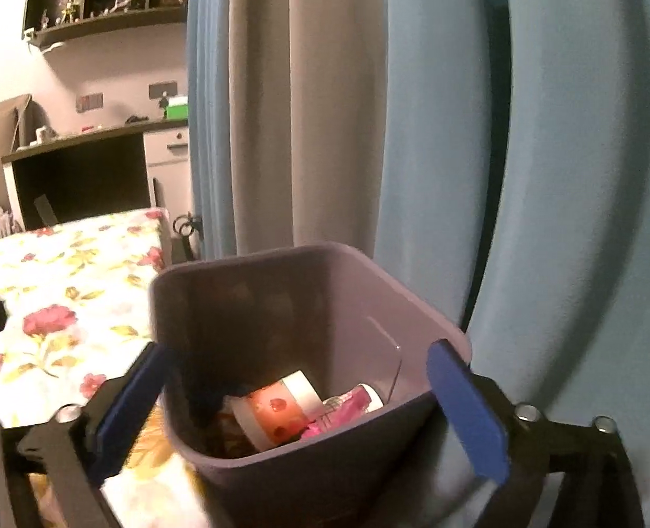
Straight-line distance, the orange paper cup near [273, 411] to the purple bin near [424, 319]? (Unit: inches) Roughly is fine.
6 in.
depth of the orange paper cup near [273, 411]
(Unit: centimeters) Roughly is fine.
28 cm.
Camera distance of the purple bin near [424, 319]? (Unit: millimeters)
269 mm.
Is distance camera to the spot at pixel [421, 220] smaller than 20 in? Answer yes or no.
Yes.
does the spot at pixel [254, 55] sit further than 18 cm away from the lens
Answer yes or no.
Yes.
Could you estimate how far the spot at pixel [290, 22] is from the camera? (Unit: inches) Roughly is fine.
12 in.
